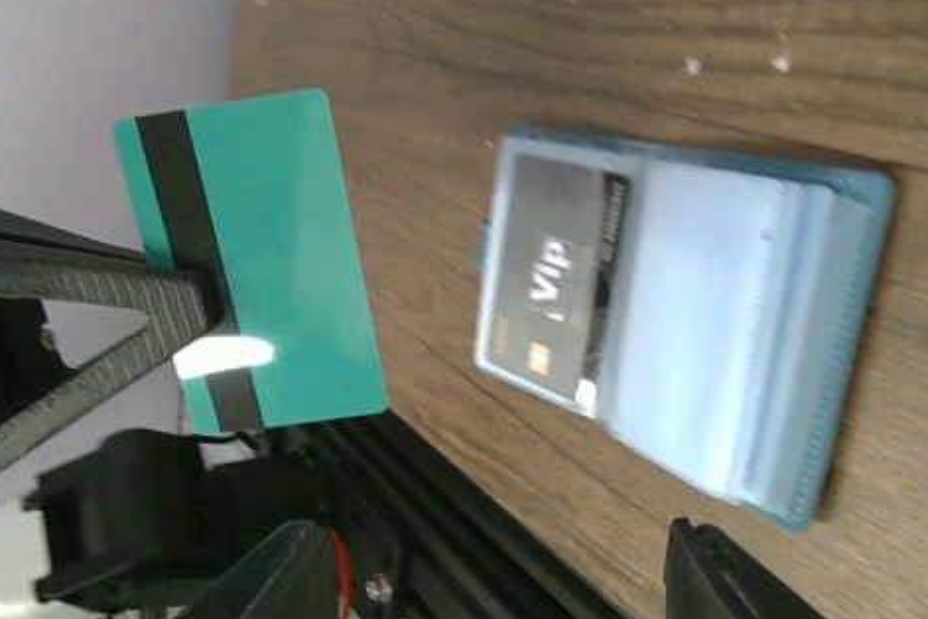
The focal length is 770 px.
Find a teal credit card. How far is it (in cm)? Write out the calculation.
Position in the image: (237, 182)
Edges: (219, 105), (282, 424)
Size in pixels = sqrt((282 - 219)**2 + (424 - 105)**2) = 325 px
Actual size ~ 8.3 cm
Depth = focal length * actual size / size in pixels = 770 * 8.3 / 325 = 19.7 cm
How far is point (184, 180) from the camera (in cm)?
18.9
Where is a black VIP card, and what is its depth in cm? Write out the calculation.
Position in the image: (564, 221)
Edges: (536, 382), (572, 165)
Size in pixels = sqrt((572 - 536)**2 + (382 - 165)**2) = 220 px
Actual size ~ 8.5 cm
Depth = focal length * actual size / size in pixels = 770 * 8.5 / 220 = 29.8 cm
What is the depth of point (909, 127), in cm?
20.0
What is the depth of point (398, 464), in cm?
42.2
